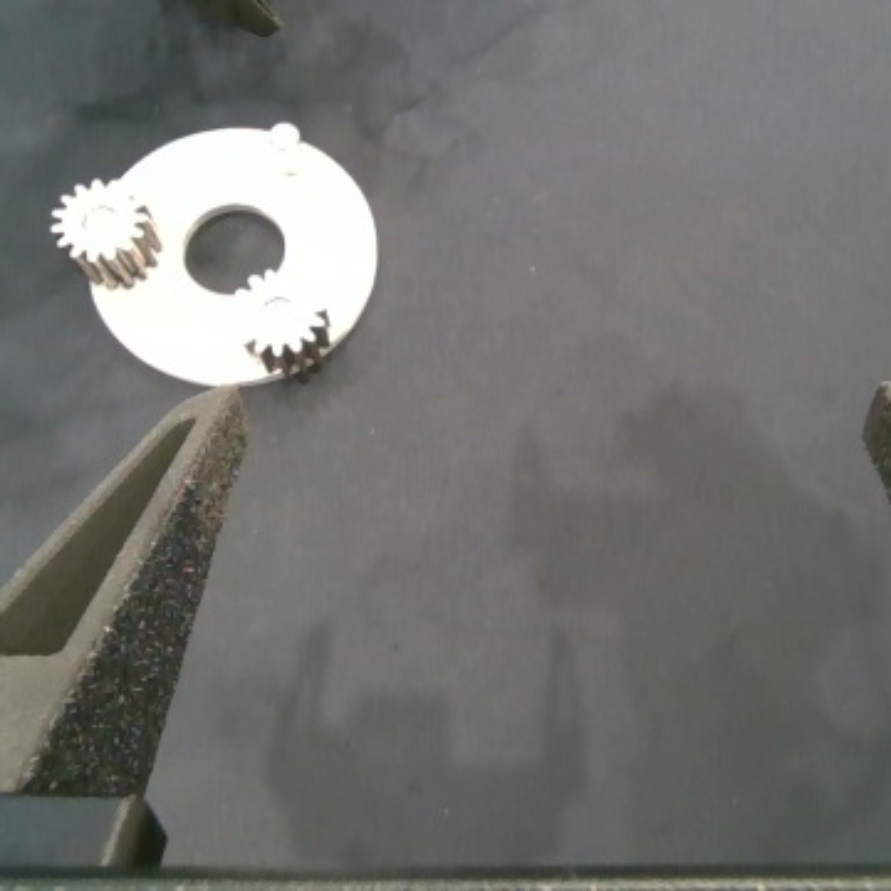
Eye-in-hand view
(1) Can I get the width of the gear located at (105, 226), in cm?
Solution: ~4.8 cm.
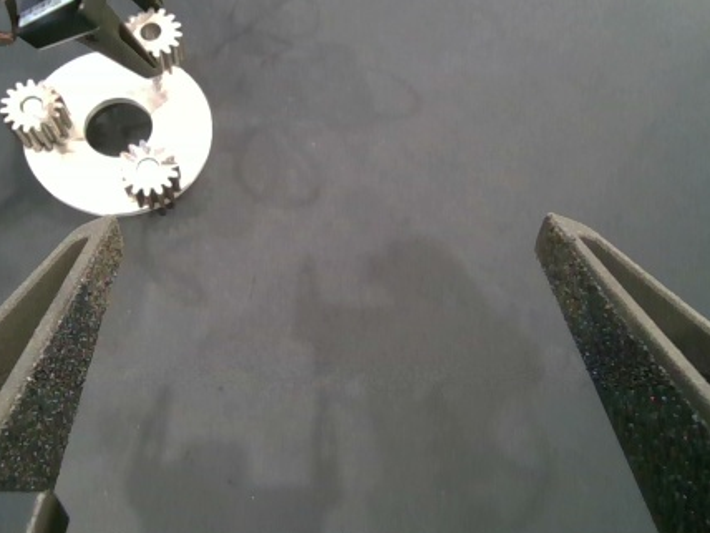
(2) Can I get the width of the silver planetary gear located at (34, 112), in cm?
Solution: ~4.1 cm.
